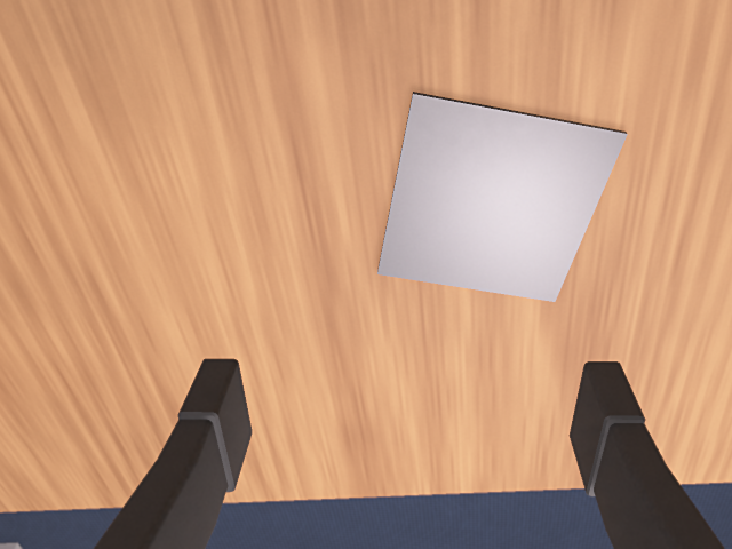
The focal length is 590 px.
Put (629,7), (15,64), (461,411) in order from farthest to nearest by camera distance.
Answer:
1. (461,411)
2. (15,64)
3. (629,7)

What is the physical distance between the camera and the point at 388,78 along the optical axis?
18.9 cm

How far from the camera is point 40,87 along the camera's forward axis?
0.20 metres

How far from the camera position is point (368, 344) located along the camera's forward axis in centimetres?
25.7

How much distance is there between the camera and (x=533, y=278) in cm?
22.9

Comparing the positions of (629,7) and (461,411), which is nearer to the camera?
(629,7)

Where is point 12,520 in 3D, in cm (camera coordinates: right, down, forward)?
(-104.5, 73.1, 181.3)

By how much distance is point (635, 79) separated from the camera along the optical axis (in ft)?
0.60

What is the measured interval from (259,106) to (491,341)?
13.5cm

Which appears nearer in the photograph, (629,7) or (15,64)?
(629,7)

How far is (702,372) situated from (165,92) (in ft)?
0.81

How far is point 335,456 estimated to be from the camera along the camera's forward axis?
0.999ft

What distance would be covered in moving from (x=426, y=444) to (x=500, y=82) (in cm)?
18.3

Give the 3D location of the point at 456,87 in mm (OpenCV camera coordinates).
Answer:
(30, -61, 189)

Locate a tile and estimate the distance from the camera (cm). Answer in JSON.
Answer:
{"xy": [493, 197], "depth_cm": 20.9}

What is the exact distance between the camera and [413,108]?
0.629ft

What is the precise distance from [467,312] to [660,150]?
0.10 metres

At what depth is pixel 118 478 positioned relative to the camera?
32.5cm
